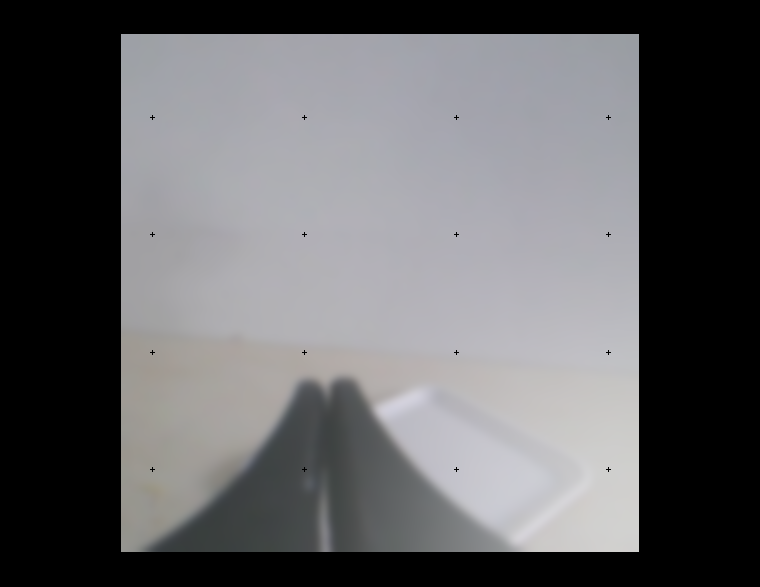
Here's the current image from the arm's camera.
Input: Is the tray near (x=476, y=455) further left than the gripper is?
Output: no
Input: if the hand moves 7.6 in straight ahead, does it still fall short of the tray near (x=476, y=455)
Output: yes
